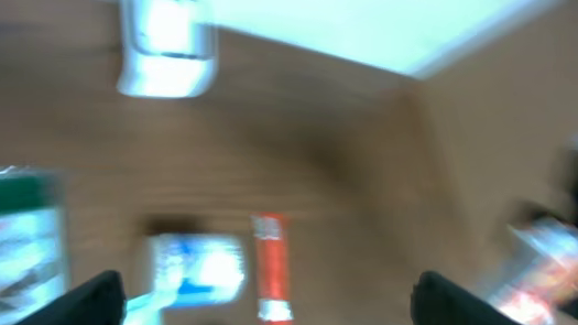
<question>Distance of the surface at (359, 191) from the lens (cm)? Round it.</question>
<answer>Around 71 centimetres</answer>
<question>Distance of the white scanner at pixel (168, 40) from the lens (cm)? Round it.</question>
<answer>Around 44 centimetres</answer>
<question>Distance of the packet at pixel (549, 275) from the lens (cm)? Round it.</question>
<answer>Around 22 centimetres</answer>
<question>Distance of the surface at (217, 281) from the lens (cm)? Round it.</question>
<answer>Around 37 centimetres</answer>
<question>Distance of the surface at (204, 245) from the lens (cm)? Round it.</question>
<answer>Around 38 centimetres</answer>
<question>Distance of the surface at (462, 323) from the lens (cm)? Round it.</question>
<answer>Around 8 centimetres</answer>
